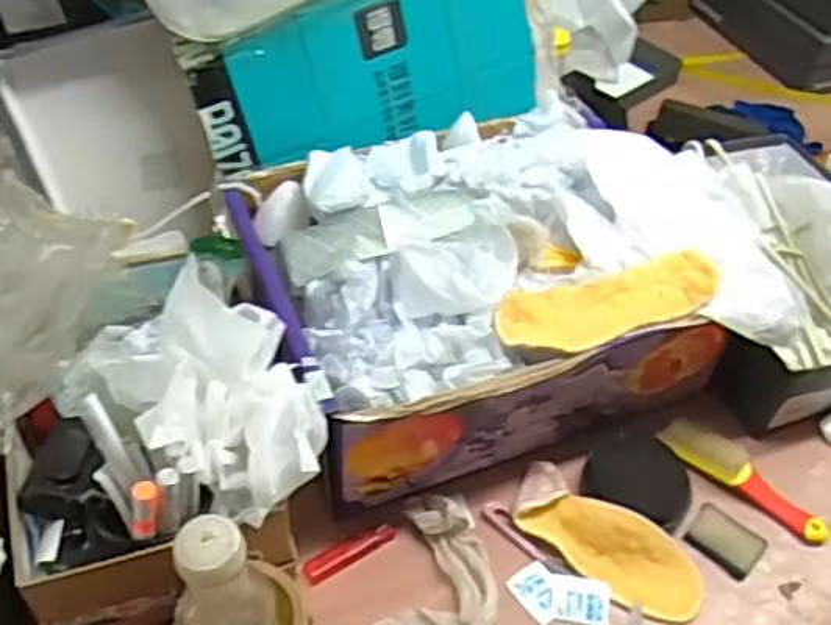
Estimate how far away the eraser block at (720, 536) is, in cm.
74.3
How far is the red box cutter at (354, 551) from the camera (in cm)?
71.9
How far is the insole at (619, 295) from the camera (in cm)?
73.0
